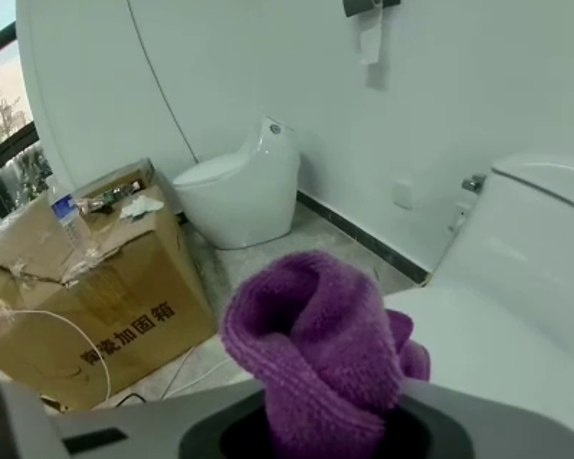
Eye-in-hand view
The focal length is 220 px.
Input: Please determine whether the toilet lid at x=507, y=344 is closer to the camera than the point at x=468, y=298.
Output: yes
